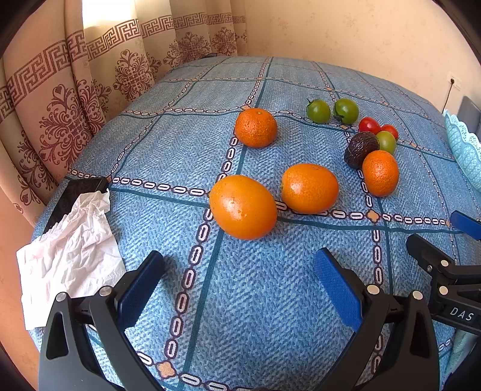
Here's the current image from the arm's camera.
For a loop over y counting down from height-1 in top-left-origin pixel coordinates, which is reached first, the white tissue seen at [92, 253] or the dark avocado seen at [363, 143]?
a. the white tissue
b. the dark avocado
a. the white tissue

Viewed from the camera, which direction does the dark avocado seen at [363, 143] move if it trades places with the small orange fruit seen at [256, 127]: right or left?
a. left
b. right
a. left

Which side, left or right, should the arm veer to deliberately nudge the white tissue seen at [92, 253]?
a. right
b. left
b. left

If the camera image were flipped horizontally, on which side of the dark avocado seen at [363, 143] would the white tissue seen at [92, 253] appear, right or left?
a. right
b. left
a. right

